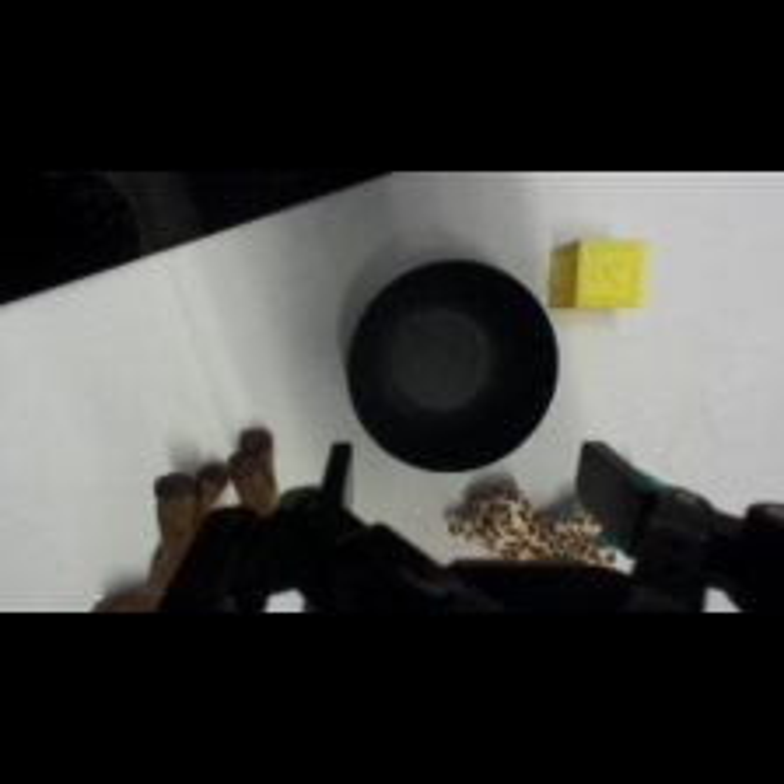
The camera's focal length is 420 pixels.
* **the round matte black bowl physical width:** 173 mm
